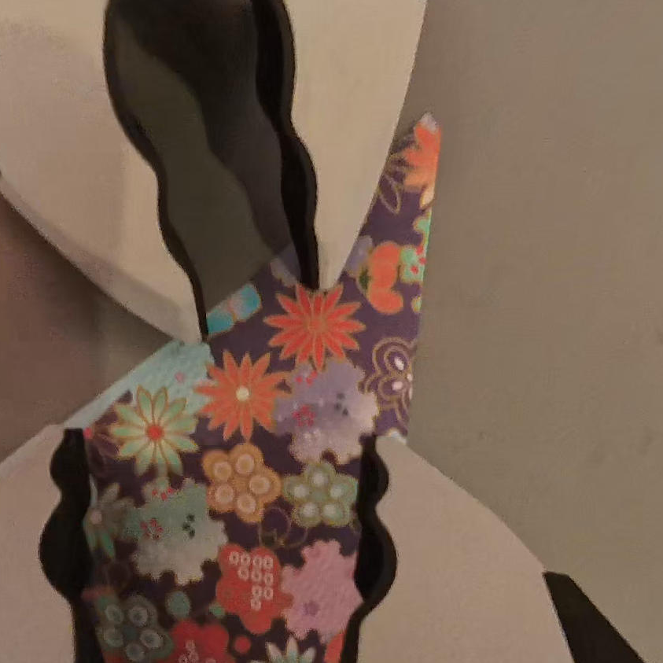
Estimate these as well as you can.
Tell me the distance from the viewpoint to pixel [241, 344]. A rough figure will do. Answer in a sentence. The camera is 15 centimeters from pixel [241, 344].
Tell me the distance from the viewpoint to pixel [203, 661]. A rough figure will do. Answer in a sentence. The camera is 14 centimeters from pixel [203, 661].
Tell me the distance from the viewpoint to pixel [476, 278]. A rough figure will do. Answer in a sentence. The camera is 17 centimeters from pixel [476, 278].
Tell me the distance from the viewpoint to pixel [103, 352]. A rough figure will do. Answer in a sentence. The camera is 15 centimeters from pixel [103, 352].
